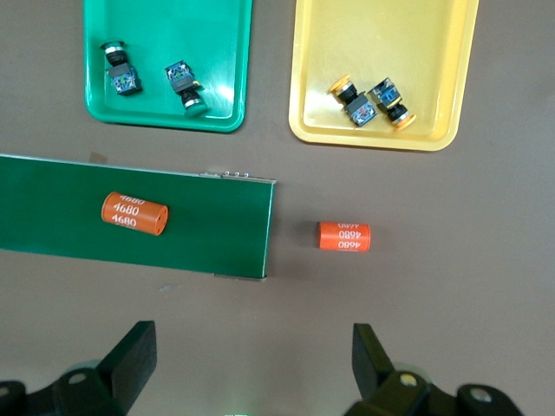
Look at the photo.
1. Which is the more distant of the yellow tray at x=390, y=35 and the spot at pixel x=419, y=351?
The spot at pixel x=419, y=351 is deeper.
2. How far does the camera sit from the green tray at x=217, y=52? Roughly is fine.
The depth is 532 mm.
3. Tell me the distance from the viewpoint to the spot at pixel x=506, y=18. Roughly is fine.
Depth: 513 mm.
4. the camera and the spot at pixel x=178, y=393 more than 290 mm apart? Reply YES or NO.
YES
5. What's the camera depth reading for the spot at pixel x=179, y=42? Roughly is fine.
531 mm, roughly.
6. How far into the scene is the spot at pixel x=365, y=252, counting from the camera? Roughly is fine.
589 mm or so.
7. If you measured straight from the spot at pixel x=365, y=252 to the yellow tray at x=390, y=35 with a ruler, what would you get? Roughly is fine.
roughly 357 mm
